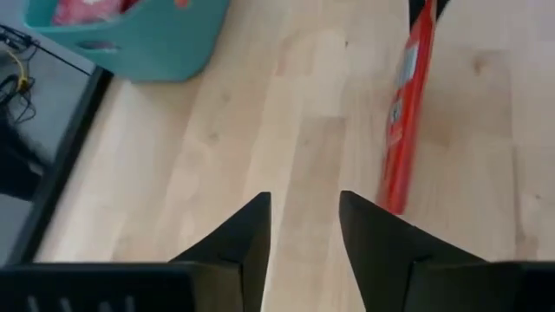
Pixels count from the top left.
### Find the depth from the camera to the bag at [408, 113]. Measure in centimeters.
approximately 17.5cm

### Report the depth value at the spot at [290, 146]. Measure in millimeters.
approximately 300mm

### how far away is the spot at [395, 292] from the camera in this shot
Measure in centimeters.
approximately 6.5cm

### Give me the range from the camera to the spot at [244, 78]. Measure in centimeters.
approximately 34.7cm

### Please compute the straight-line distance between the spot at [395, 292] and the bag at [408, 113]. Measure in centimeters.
approximately 13.5cm

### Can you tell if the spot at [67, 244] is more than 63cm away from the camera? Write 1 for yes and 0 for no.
0

